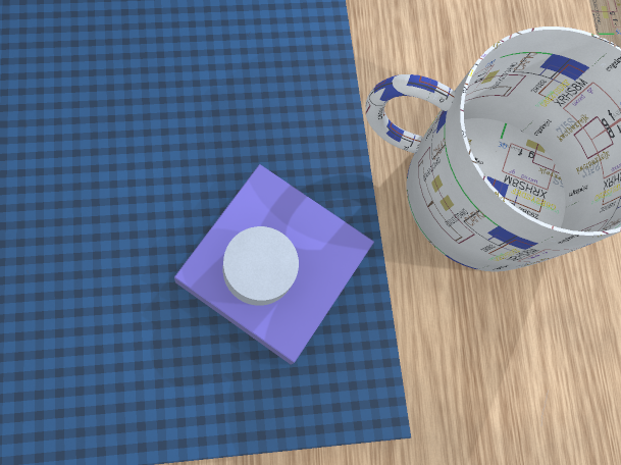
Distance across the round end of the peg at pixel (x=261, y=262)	37 mm
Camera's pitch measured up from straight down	18°
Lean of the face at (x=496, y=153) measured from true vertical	90°
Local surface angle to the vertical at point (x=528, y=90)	2°
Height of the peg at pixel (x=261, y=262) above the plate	16 mm
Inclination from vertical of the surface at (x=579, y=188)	4°
